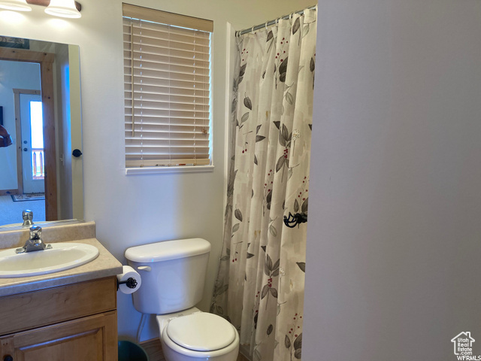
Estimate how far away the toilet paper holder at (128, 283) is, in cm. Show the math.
Edge pixels: (117, 282), (137, 283)
Actual size ≈ 9.8 cm
Size in pixels = √((137 − 117)² + (283 − 282)²) = 20 px
Focal length ≈ 350 px
Depth = focal length × actual size ÷ size in pixels = 350 × 9.8 ÷ 20 = 171.5 cm
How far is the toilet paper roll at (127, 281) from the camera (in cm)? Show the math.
Edge pixels: (128, 265), (128, 294)
Actual size ≈ 13.8 cm
Size in pixels = 294 − 265 = 29 px
Depth = focal length × actual size ÷ size in pixels = 350 × 13.8 ÷ 29 = 166.6 cm
